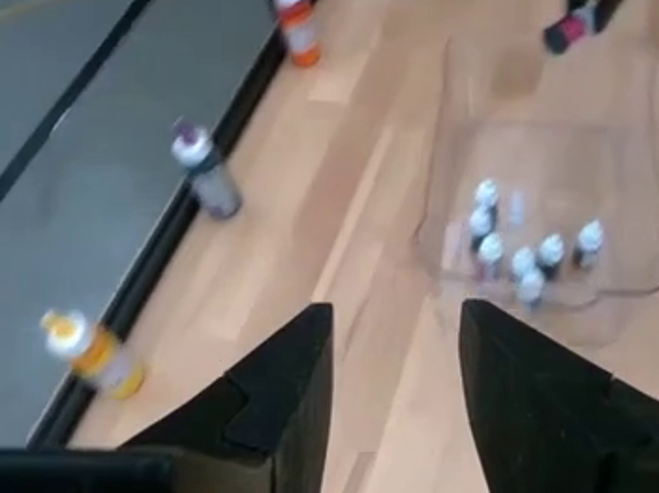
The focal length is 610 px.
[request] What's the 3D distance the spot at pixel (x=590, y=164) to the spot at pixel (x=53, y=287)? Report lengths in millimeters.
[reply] Around 1571 mm, point to point.
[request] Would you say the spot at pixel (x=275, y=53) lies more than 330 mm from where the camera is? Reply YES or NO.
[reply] YES.
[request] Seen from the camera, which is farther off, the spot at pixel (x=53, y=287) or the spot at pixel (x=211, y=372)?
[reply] Farther: the spot at pixel (x=53, y=287)
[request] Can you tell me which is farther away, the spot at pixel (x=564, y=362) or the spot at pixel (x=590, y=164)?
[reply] The spot at pixel (x=590, y=164), I'd say.
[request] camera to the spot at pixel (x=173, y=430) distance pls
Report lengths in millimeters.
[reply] Close to 63 mm.
